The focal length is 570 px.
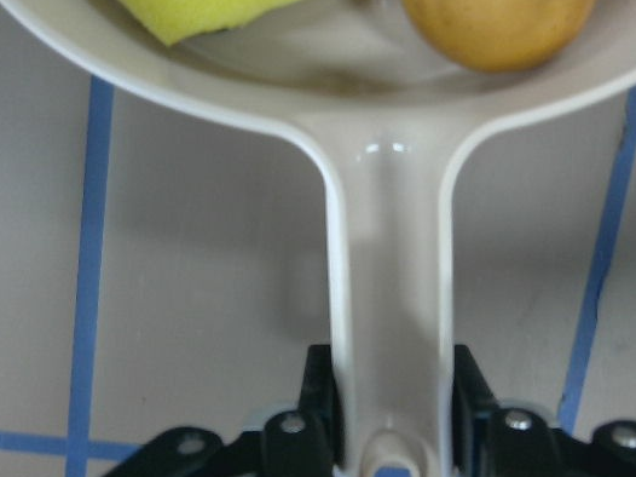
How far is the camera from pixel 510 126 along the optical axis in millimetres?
134

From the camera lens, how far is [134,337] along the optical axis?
26.9 centimetres

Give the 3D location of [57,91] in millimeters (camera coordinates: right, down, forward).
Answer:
(-113, -64, 253)

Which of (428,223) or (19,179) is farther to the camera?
(19,179)

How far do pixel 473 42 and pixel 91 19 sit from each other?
10.3cm

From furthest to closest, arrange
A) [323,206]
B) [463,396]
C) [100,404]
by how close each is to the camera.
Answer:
1. [100,404]
2. [323,206]
3. [463,396]

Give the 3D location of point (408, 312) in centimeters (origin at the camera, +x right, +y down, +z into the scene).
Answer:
(2.3, 1.9, 14.3)

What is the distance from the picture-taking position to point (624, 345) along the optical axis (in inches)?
10.74

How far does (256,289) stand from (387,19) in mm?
136

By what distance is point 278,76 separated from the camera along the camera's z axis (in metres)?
0.185

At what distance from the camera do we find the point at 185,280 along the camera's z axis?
266mm

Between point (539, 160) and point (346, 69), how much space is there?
0.120 m

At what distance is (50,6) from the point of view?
0.463ft

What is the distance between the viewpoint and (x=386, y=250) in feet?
0.473

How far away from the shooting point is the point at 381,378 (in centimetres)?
14.4

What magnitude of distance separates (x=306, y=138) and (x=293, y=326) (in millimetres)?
150

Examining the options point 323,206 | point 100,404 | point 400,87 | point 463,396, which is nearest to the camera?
point 463,396

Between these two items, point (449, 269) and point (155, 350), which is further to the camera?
point (155, 350)

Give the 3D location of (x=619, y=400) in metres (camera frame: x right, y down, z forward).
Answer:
(0.152, 0.082, 0.277)

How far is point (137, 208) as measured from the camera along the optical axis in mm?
261

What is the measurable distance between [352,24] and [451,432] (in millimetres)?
129

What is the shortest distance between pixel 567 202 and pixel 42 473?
28.3cm

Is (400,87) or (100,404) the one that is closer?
(400,87)
